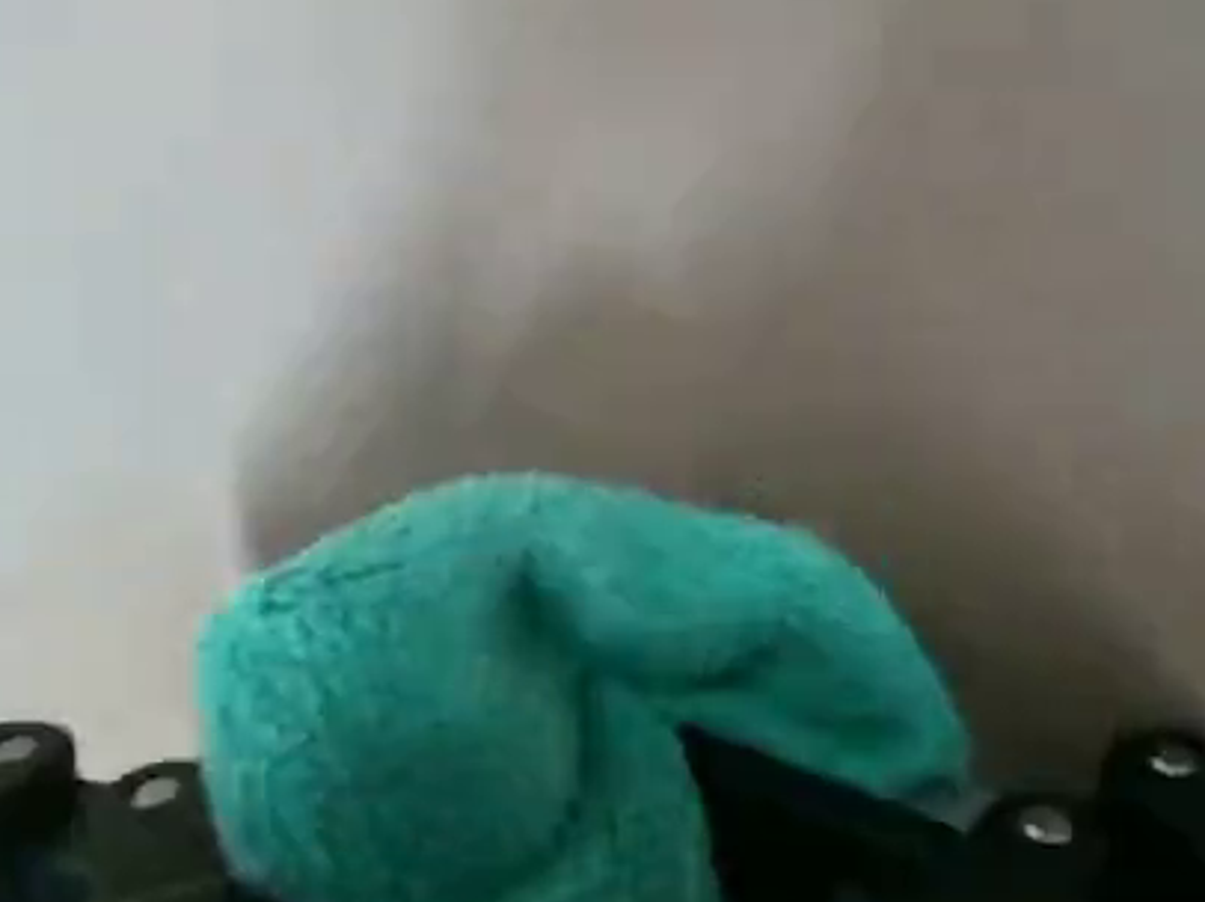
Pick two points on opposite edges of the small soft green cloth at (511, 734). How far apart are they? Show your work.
Real size ≈ 7.2 cm
Edges: (203, 734), (963, 734)
Size in pixels = 963 - 203 = 760 px
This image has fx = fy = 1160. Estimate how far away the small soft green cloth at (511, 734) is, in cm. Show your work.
Distance from the camera = focal length · real size / size in pixels = 1160 · 7.2 / 760 = 11.0 cm
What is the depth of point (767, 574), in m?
0.111
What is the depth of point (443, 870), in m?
0.097
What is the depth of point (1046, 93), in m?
0.102
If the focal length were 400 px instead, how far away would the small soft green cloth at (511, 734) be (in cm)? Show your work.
Distance from the camera = focal length · real size / size in pixels = 400 · 7.2 / 760 = 3.8 cm
